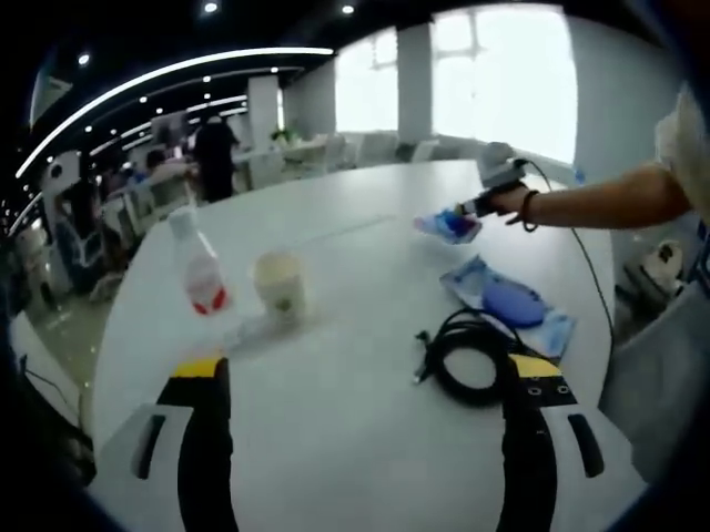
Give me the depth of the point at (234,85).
3.962 m
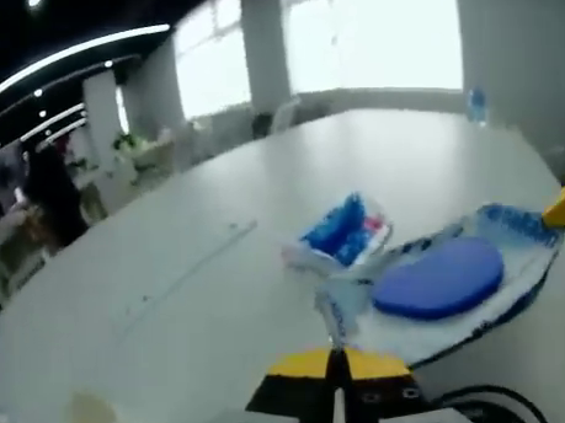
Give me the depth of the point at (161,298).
0.322 m
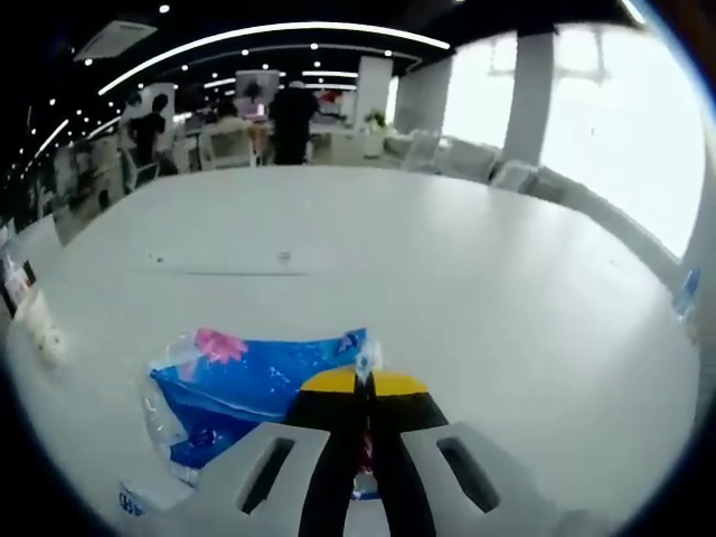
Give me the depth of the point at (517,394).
0.153 m
